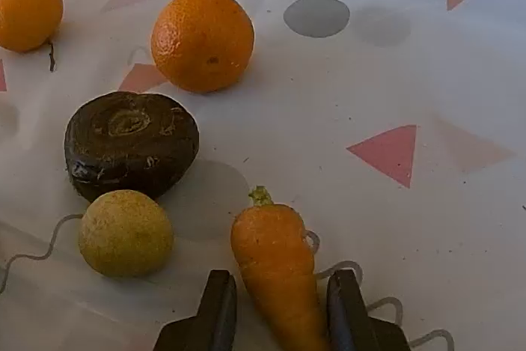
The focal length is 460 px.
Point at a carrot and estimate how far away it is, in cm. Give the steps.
Pixel: (271, 252)
Endpoints: (258, 310), (316, 292)
Span in pixels = √((316 − 258)² + (310 − 292)²) = 61 px
Real span ≈ 1.5 cm
Distance = focal length × real span ÷ span in pixels = 460 × 1.5 ÷ 61 = 11.3 cm
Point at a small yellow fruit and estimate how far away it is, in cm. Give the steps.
Pixel: (126, 235)
Endpoints: (126, 189), (126, 277)
Span in pixels = 277 − 189 = 88 px
Real span ≈ 2.4 cm
Distance = focal length × real span ÷ span in pixels = 460 × 2.4 ÷ 88 = 12.5 cm
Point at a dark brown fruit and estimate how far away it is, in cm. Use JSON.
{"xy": [126, 141], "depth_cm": 13.2}
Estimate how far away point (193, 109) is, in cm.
17.0
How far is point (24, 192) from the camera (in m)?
0.143
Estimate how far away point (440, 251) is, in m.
0.129
